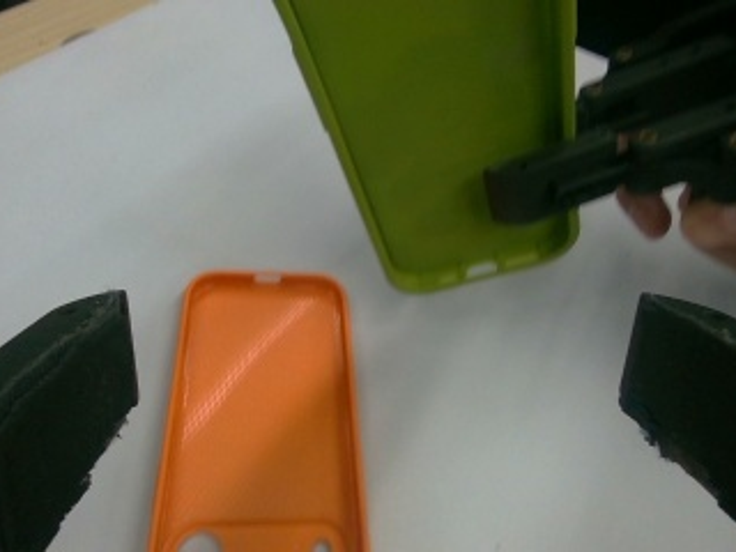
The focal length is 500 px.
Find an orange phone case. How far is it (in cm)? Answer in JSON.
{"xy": [263, 415], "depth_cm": 20.7}
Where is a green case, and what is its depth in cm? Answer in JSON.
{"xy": [445, 127], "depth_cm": 16.2}
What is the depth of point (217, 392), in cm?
21.0
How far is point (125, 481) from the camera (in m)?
0.188
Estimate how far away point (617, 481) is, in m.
0.214
